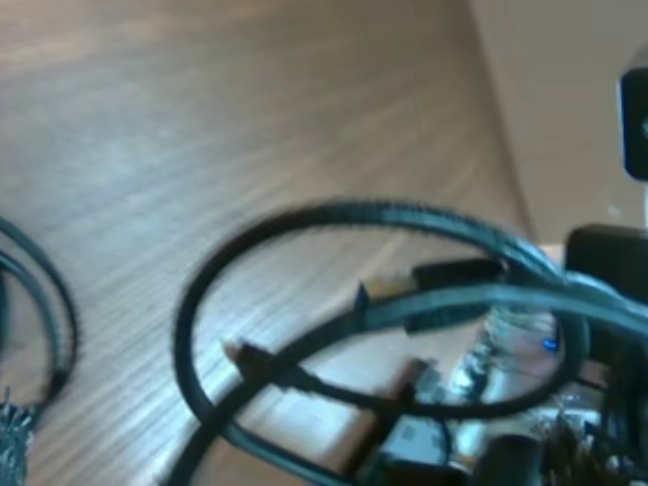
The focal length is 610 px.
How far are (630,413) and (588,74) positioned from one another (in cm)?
71.3

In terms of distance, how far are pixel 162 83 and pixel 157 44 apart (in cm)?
2.6

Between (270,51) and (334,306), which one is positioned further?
(334,306)

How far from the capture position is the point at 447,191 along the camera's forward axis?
68.9 cm

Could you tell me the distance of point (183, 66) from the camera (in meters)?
0.394

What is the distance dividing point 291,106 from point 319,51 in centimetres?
7.1

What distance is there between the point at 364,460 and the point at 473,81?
1.626ft

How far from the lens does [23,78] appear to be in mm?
305

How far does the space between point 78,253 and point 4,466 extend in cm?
25.0

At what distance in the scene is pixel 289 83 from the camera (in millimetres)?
481

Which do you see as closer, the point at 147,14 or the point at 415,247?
the point at 147,14

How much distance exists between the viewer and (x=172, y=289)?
1.216 ft

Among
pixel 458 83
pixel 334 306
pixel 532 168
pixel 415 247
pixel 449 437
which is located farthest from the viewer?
pixel 532 168

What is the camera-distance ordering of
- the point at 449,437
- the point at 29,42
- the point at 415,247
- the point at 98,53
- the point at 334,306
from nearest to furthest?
the point at 29,42
the point at 98,53
the point at 334,306
the point at 449,437
the point at 415,247

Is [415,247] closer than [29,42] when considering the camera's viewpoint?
No

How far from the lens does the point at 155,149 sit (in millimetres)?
370

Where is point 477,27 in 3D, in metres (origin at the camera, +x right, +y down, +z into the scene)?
(0.203, -0.286, 0.811)

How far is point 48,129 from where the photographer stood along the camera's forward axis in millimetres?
313

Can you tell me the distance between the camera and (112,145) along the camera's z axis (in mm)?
345

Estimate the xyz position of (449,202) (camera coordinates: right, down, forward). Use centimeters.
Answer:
(13.9, -4.6, 69.0)

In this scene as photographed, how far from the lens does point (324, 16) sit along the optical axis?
531 mm

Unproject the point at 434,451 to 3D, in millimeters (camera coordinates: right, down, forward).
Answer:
(94, 180, 538)

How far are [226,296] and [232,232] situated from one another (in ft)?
0.144
